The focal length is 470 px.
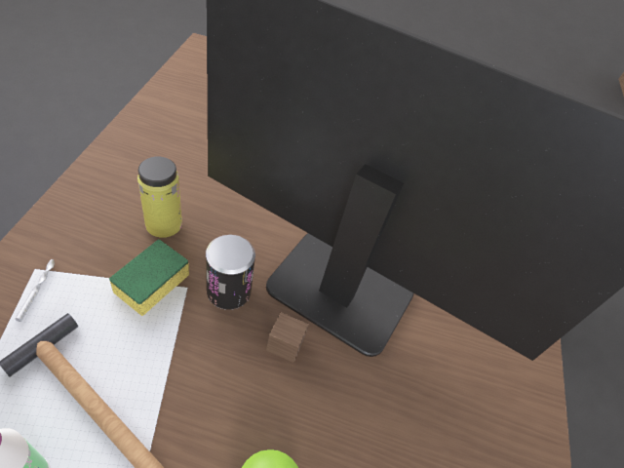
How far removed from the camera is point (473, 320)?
69.5 cm

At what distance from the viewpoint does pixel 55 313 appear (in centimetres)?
70.3

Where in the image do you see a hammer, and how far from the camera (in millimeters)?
[78,388], 616 millimeters

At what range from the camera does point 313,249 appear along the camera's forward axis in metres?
0.86

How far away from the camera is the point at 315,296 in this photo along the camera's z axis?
79.5cm

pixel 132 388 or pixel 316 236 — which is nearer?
pixel 132 388

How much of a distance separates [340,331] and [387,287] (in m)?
0.13

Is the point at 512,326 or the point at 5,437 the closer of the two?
the point at 5,437

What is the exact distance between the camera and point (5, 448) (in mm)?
458

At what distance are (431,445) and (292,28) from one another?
1.914ft

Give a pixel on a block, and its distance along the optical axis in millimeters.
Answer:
[287, 336], 691 millimeters

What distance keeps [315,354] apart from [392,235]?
0.736ft

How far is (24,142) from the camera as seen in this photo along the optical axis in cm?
199.5

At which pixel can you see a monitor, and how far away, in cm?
(458, 163), 54.9 cm

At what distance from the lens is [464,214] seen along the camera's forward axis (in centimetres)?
58.9

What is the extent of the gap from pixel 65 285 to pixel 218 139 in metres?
0.34

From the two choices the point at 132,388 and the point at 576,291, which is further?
the point at 132,388

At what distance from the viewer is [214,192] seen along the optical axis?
92.3 cm

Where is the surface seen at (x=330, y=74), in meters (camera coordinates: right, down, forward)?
(0.021, -0.187, 0.560)

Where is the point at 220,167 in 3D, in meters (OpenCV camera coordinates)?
(-0.152, -0.111, 0.776)

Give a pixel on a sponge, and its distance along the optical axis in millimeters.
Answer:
(149,277), 726 millimeters
